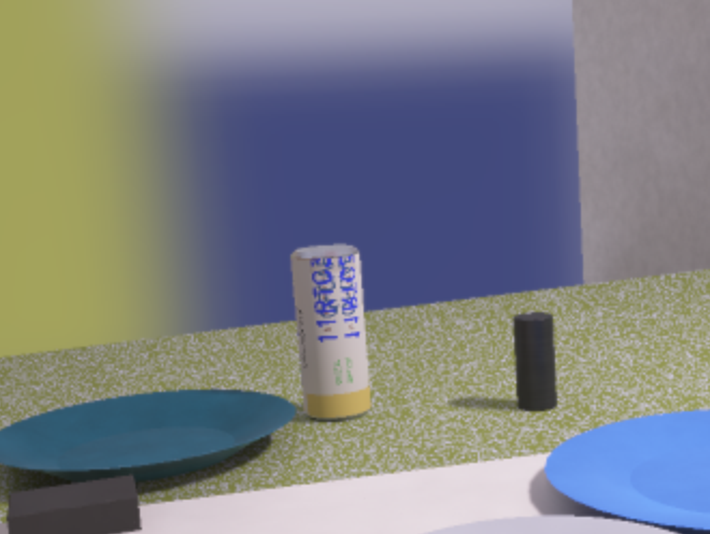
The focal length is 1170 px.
**Which is at a greater distance from the camera, the cylinder near (534, 362) or the box near (72, 513)?**
the cylinder

**Judge whether point (112, 504) lies more than 20 inches away from the camera. Yes or no?**
yes

**Depth to point (474, 459), please.**
30.7 inches

**Between the box near (72, 513) and the cylinder near (534, 362), what's the distance?**
14.5 inches

